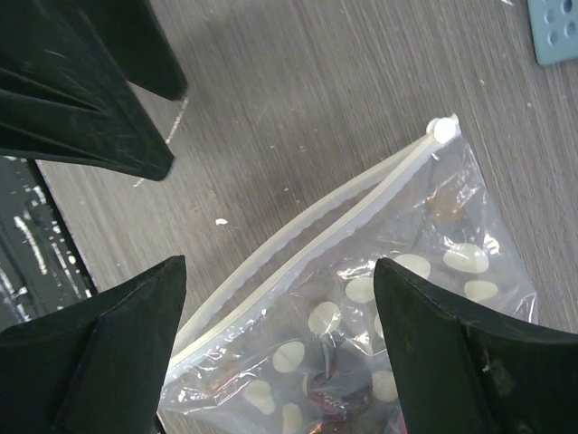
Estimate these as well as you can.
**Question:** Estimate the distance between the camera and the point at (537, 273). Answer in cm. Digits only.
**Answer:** 29.6

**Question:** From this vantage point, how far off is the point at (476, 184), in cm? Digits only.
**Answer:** 28.3

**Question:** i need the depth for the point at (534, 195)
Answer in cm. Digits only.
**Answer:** 28.7

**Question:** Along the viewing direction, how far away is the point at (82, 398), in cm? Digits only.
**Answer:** 7.3

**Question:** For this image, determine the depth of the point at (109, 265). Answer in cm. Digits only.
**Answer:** 28.2

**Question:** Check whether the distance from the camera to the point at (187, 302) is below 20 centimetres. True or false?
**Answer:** false

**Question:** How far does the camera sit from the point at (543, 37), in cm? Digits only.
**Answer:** 25.9

